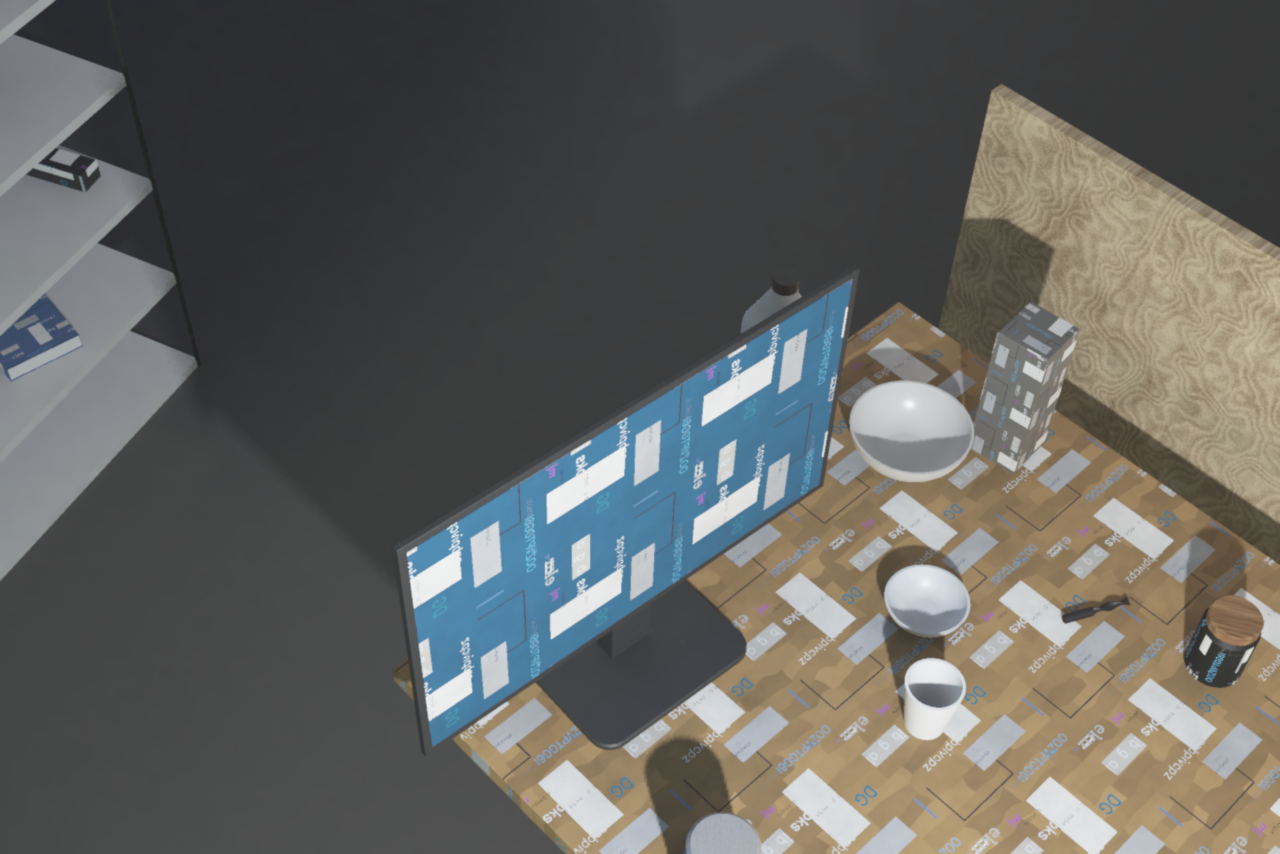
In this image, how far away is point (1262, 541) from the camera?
222.5 centimetres

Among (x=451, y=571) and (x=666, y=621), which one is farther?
(x=666, y=621)

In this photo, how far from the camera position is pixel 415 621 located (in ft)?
5.119

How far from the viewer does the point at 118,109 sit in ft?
11.993

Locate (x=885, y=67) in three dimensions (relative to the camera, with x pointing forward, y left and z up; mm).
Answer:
(3817, -552, 809)

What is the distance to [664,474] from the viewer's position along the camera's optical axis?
5.596ft

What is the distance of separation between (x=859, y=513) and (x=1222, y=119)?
2.092 m

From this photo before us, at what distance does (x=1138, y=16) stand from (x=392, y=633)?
2.356 metres

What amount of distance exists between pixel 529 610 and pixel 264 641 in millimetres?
1205

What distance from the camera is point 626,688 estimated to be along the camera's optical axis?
1883 millimetres

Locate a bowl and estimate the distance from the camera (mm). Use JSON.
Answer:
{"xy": [911, 430], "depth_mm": 2150}

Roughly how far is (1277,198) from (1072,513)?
5.856 ft

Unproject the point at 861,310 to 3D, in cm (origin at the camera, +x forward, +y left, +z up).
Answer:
(330.8, -43.2, 22.7)

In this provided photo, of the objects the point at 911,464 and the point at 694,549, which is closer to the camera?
the point at 694,549

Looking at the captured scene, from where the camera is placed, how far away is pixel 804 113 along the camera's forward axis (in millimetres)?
3702

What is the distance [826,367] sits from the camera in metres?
1.800

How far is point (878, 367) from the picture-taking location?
2.227m

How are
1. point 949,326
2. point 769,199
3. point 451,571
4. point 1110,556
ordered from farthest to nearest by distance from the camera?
point 769,199 > point 949,326 > point 1110,556 > point 451,571
